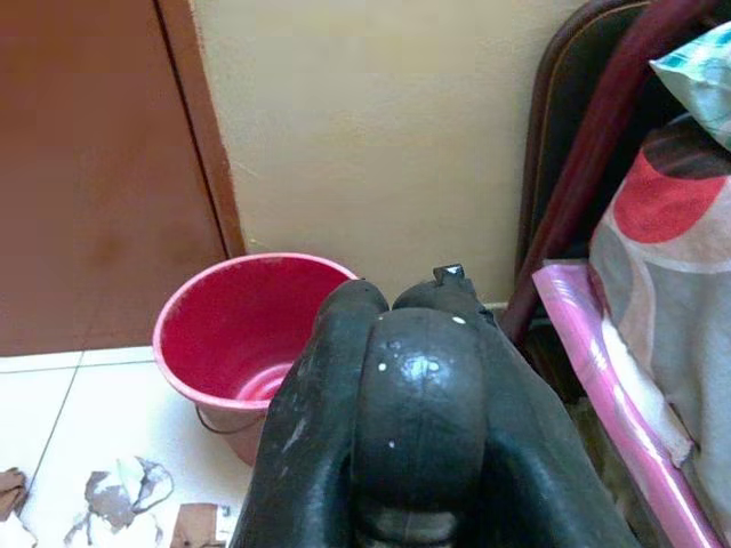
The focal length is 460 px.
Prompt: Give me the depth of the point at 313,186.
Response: about 70.0 centimeters

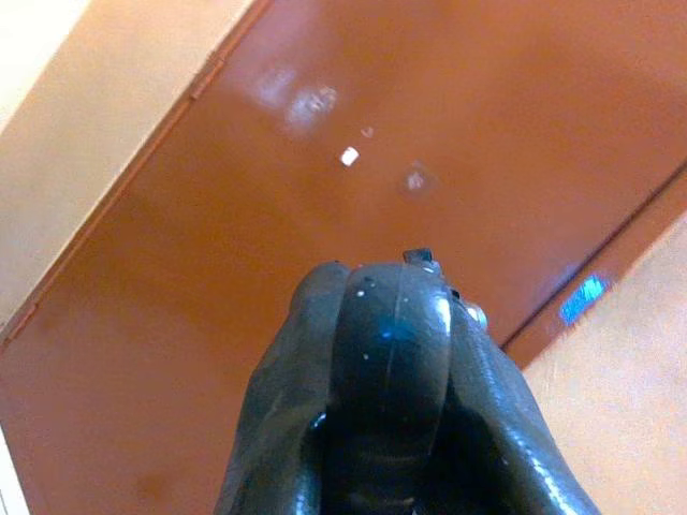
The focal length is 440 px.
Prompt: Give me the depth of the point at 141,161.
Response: about 93.6 centimeters

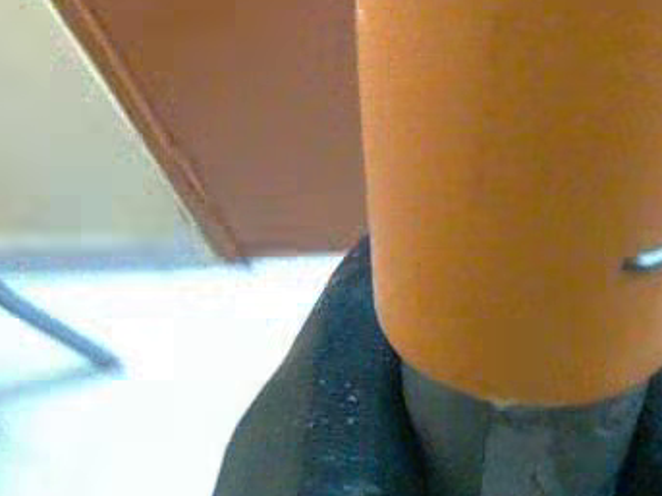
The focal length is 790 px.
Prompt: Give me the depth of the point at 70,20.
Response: about 86.6 centimeters

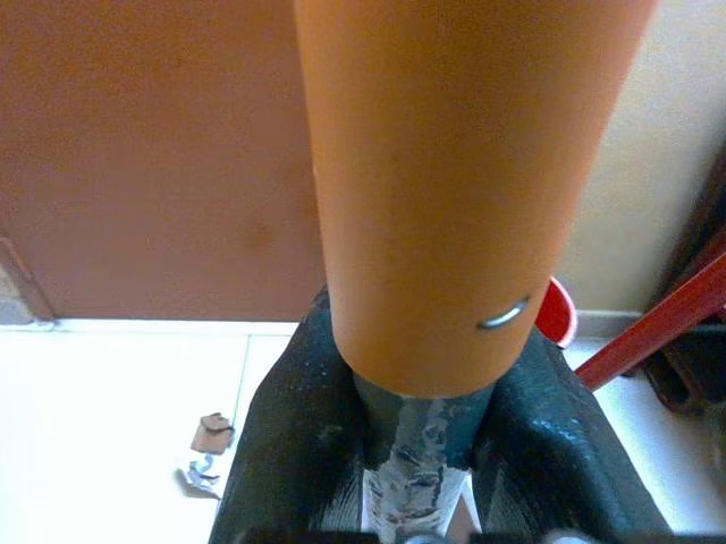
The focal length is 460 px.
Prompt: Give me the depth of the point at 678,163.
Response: about 81.8 centimeters

